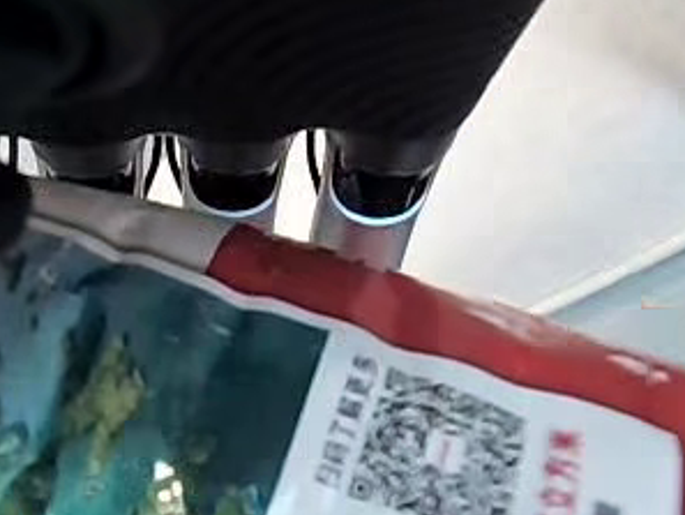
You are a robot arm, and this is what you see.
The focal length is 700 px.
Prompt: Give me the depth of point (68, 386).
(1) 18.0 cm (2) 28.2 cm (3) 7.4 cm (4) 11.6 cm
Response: (3)

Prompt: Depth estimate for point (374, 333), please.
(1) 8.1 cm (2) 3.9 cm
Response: (1)

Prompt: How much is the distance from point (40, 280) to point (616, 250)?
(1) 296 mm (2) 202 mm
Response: (1)

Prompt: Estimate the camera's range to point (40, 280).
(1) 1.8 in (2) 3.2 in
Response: (2)

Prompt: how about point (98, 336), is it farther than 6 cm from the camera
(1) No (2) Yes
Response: (2)

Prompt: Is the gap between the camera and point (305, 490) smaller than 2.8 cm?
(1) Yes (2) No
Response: (2)

